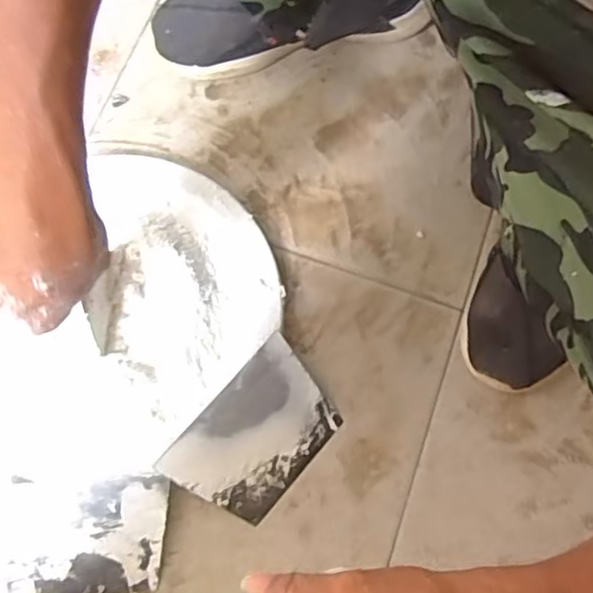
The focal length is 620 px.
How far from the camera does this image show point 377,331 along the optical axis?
0.576 meters

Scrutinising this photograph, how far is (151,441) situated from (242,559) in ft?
0.410

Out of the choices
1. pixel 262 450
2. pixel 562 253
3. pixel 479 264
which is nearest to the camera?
pixel 562 253

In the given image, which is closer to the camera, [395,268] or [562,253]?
[562,253]

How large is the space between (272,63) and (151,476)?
1.421ft

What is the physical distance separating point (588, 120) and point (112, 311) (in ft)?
1.373

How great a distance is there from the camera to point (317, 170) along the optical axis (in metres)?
0.625

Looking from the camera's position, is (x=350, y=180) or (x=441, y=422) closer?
(x=441, y=422)

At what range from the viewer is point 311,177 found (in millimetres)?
623

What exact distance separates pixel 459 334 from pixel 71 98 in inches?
15.94

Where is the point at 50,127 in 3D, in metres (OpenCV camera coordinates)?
(-0.114, -0.079, 0.288)

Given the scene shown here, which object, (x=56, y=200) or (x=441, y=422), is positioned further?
(x=441, y=422)

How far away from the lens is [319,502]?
0.528 metres

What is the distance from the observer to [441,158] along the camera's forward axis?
0.637m

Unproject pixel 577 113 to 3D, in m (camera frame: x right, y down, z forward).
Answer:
(0.113, -0.073, 0.249)

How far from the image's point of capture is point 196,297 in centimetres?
54.8

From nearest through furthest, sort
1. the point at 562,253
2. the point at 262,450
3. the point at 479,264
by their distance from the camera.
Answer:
the point at 562,253, the point at 262,450, the point at 479,264

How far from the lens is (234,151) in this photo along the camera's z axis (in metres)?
0.632

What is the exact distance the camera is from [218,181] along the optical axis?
61.7 centimetres

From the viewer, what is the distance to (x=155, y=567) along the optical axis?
512 mm

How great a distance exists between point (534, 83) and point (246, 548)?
1.375 ft

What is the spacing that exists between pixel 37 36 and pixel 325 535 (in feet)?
1.414

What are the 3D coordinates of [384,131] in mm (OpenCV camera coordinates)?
(90, -171, 640)
